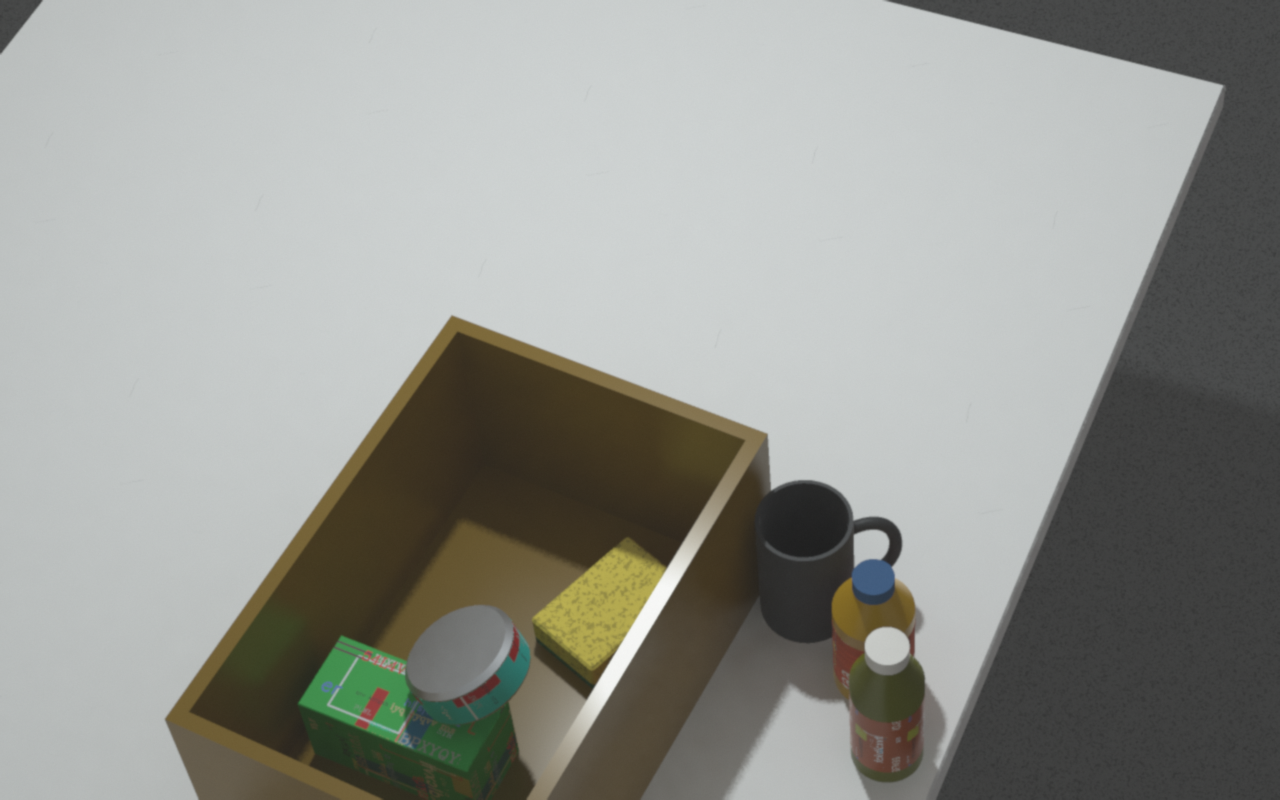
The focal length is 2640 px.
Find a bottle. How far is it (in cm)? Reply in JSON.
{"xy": [887, 708], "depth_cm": 180.1}
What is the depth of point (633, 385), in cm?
189.8
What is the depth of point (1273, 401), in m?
2.840
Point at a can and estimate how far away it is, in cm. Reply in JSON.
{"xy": [467, 665], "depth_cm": 181.3}
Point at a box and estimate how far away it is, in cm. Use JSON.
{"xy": [398, 732], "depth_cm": 184.8}
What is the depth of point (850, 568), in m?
1.913
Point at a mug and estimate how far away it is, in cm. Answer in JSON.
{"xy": [804, 534], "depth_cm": 196.2}
